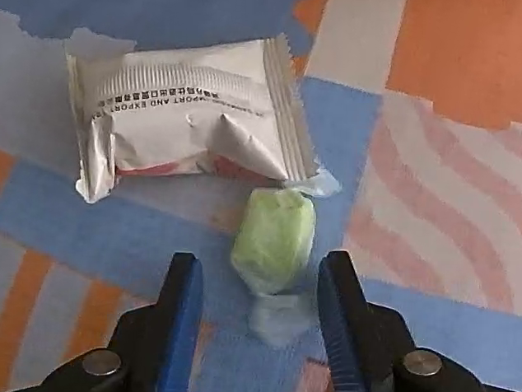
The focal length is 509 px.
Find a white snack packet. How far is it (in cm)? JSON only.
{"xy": [194, 117], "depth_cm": 12.3}
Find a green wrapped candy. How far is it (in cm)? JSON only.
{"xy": [273, 235], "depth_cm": 12.2}
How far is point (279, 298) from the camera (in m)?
0.126
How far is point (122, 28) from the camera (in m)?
0.167
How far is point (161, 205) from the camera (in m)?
0.140
